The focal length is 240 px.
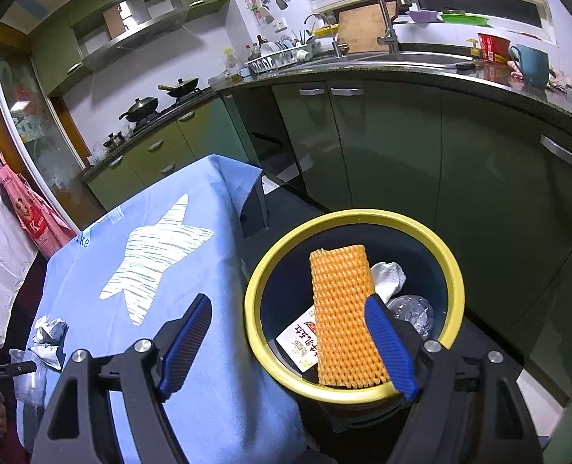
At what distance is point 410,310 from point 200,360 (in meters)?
0.209

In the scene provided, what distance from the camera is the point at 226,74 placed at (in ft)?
6.225

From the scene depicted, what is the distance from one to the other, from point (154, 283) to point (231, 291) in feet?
0.350

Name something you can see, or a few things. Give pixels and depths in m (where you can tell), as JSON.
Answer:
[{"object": "orange foam net", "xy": [341, 312]}, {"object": "dark green kitchen cabinets", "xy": [486, 175], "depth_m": 0.376}, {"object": "cup", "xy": [18, 357]}, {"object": "yellow-rimmed trash bin", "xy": [457, 277], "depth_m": 0.187}, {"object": "wrappers", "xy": [49, 332]}, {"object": "red-printed wrapper", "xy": [300, 341], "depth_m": 0.235}]

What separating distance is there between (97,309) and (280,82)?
973 mm

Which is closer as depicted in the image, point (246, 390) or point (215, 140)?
point (246, 390)

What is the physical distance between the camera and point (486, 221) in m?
0.433

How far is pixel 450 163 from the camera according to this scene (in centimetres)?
45.7

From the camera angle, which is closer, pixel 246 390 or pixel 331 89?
pixel 246 390

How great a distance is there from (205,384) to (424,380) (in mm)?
157

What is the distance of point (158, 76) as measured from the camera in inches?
63.47

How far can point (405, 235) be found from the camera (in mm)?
264

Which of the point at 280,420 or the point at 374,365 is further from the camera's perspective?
the point at 374,365

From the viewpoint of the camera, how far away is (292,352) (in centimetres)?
23.2

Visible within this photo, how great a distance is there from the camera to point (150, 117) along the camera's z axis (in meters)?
1.579

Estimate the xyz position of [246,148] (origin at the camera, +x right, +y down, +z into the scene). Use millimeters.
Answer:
(-313, -667, 1834)

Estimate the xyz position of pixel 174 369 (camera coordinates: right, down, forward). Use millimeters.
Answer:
(-39, 48, 68)

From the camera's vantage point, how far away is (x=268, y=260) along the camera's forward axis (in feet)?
0.936
